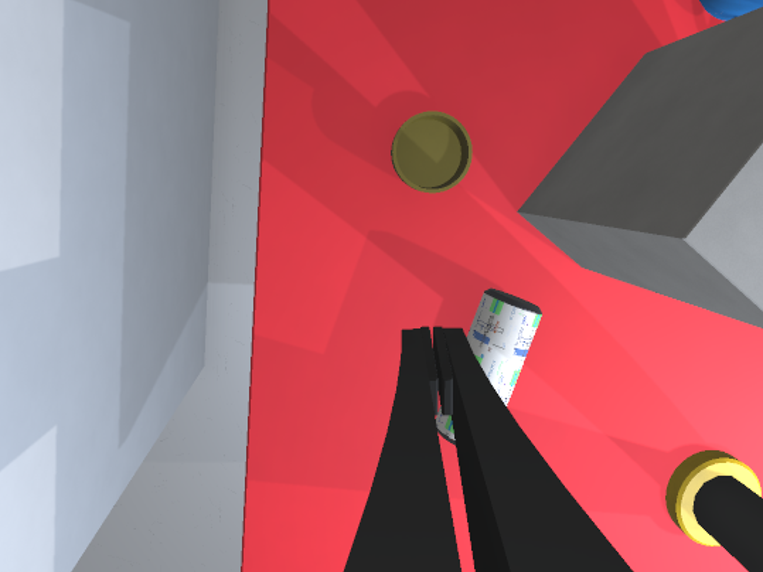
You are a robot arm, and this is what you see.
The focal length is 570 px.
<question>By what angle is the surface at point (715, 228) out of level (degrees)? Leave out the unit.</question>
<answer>0</answer>
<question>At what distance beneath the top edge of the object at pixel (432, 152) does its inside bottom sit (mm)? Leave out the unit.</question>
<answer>22</answer>
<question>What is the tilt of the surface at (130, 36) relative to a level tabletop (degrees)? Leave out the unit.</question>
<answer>90</answer>
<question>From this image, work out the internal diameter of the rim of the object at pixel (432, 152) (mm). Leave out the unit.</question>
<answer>62</answer>
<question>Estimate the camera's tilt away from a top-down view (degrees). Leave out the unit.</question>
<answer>12</answer>
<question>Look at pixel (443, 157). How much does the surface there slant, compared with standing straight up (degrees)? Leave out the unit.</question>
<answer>90</answer>
